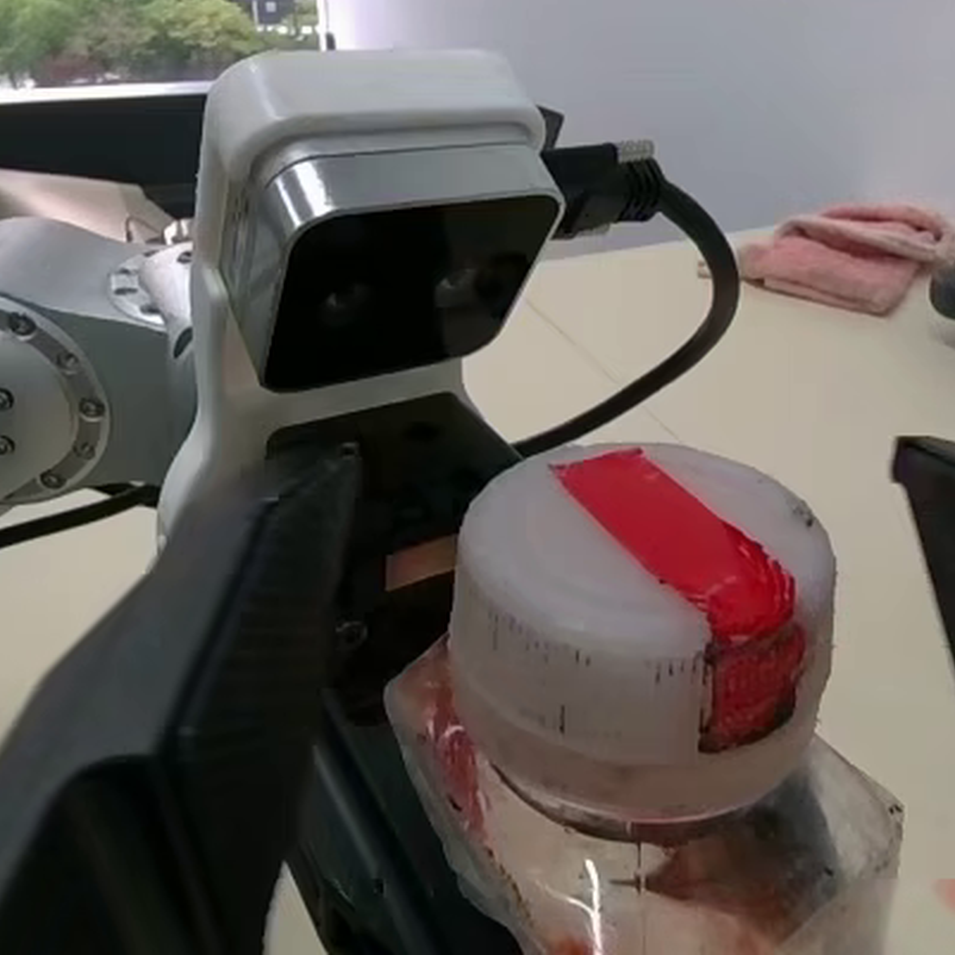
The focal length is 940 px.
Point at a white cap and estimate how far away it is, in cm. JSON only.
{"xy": [584, 663], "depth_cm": 8.2}
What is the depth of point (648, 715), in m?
0.082
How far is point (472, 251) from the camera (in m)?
0.137
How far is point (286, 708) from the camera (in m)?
0.077
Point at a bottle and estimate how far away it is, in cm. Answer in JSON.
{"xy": [622, 770], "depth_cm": 8.4}
